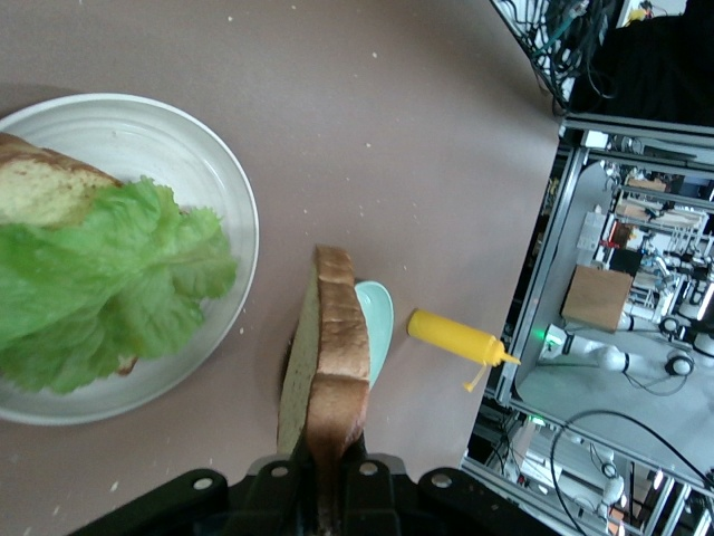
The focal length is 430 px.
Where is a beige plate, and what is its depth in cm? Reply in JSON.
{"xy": [229, 184], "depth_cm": 31.5}
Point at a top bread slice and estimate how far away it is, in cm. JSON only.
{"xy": [322, 364], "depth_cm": 14.1}
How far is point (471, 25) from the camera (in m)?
0.599
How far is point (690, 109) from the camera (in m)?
1.129
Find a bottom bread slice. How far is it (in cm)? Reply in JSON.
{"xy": [39, 189], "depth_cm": 19.6}
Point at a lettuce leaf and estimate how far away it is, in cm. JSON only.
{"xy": [106, 279], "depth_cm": 23.7}
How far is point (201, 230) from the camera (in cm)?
30.4
